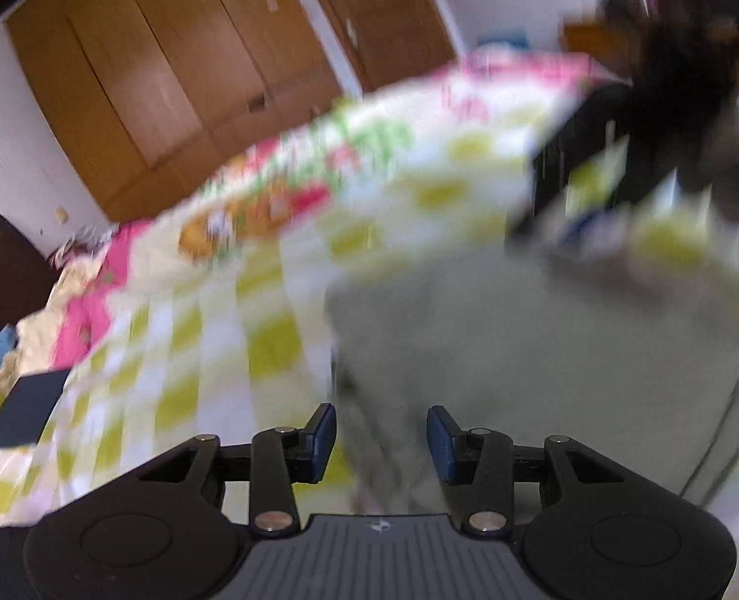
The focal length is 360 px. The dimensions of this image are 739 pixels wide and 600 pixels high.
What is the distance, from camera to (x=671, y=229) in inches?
8.77

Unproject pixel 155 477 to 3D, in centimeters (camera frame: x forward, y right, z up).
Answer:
(7.1, -5.3, -4.3)

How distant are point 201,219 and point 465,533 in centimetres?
74.7

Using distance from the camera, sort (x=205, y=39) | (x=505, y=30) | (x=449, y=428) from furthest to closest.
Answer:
1. (x=505, y=30)
2. (x=205, y=39)
3. (x=449, y=428)

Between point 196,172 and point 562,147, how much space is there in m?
2.17

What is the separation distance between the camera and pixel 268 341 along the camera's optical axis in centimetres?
29.6

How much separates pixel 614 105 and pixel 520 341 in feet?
0.45

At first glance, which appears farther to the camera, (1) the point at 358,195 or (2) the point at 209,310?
(1) the point at 358,195

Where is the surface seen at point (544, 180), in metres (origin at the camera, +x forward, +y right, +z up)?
(0.180, 0.097, 0.069)

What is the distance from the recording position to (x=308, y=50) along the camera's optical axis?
1757 millimetres

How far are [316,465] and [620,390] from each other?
0.487ft

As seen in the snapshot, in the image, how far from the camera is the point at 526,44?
1.80 metres

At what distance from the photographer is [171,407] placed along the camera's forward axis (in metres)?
0.29

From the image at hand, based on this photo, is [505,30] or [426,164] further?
[505,30]

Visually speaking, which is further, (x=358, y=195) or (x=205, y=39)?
(x=205, y=39)

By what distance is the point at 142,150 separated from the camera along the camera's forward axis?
1.70 meters

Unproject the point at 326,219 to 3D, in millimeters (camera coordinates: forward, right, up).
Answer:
(469, -57, 105)

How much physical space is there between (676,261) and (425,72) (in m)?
2.92

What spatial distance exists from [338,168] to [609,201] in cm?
45.4

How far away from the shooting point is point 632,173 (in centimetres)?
17.6

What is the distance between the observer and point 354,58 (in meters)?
2.29

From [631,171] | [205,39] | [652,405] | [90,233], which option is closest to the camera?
[652,405]

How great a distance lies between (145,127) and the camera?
1645mm
